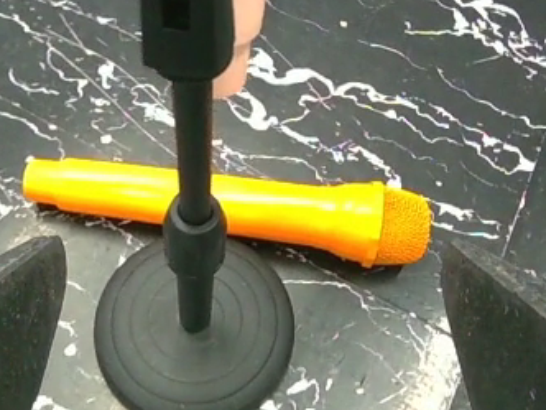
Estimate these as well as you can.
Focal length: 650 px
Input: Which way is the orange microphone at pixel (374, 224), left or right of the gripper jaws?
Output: right
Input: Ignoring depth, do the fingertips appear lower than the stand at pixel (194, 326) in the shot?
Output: no
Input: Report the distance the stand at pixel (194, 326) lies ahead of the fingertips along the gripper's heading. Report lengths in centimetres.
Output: roughly 7.3 centimetres
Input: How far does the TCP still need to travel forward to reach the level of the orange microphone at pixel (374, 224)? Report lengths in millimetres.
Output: roughly 123 millimetres
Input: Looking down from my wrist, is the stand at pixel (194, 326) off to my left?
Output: yes
